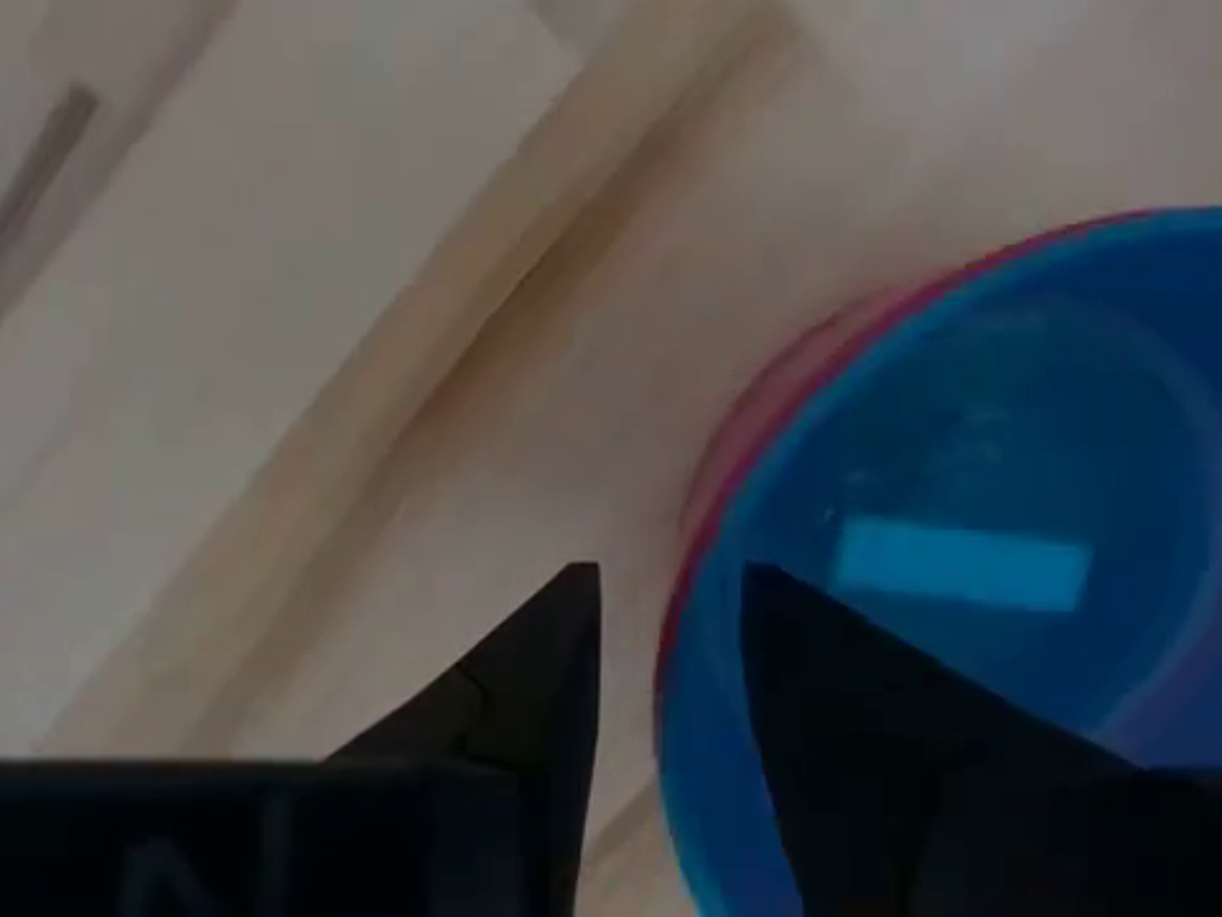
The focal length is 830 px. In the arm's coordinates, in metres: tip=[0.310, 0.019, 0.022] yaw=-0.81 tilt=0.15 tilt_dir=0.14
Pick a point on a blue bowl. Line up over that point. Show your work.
Blue bowl: pixel (1083, 480)
Spot straight below the gripper: (643, 526)
Offset right in the image ≈ 0.077 m
Offset up in the image ≈ 0.007 m
Image right, in the arm's axes = (cos(yaw), sin(yaw)) = (cos(-0.81), sin(-0.81)) = (0.689, -0.724)
Image up, in the arm's axes = (-sin(yaw), cos(yaw)) = (0.724, 0.689)
Move = offset right × image right + offset up × image up = 0.077 × (0.689, -0.724) + 0.007 × (0.724, 0.689) = (0.058, -0.051) m
New position = tip + move = (0.310, 0.019) + (0.058, -0.051) = (0.368, -0.032) m
Length of the move = √(0.058² + (-0.051)²) = 0.077 m
Lined up already (within 0.02 m)? 0.077 ≥ 0.02, so no
